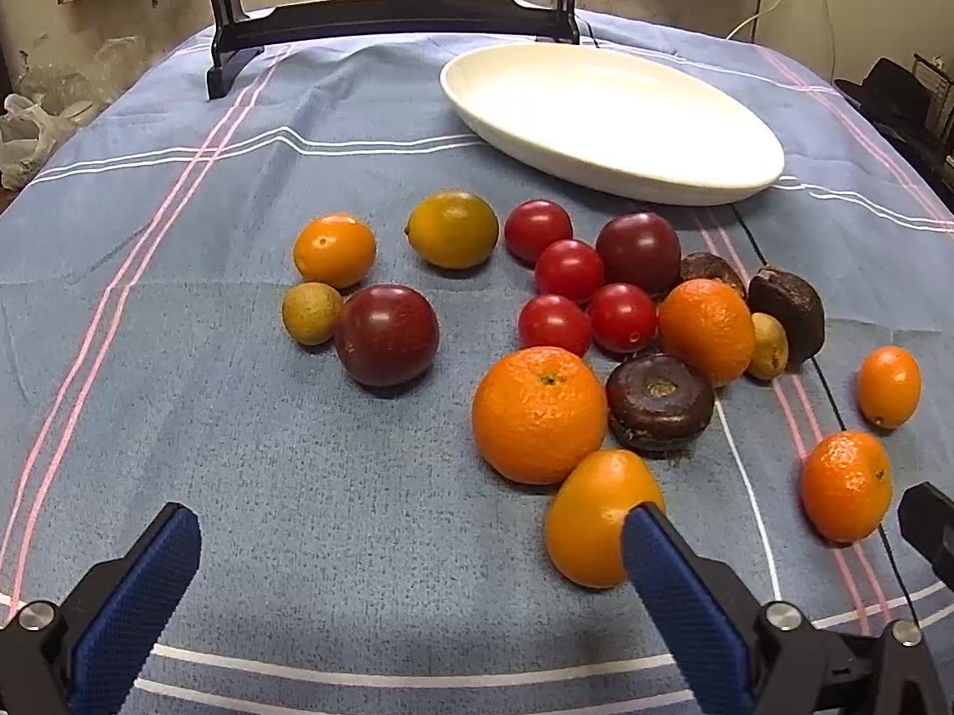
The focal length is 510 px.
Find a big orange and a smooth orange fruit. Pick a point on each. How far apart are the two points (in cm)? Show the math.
Big orange: at (705, 323), depth ≈ 17.1 cm
Smooth orange fruit: at (539, 406), depth ≈ 15.1 cm
Offset across the image ≈ 7.8 cm
Depth offset = 17.1 − 15.1 = 2.0 cm
Straight-line distance = √(offset across the image² + depth offset²) = √(7.8² + 2.0²) = 8.1 cm
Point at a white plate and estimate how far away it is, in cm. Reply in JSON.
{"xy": [622, 123], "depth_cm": 33.9}
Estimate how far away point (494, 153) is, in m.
0.306
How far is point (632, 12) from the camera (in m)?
0.921
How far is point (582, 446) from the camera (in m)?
0.151
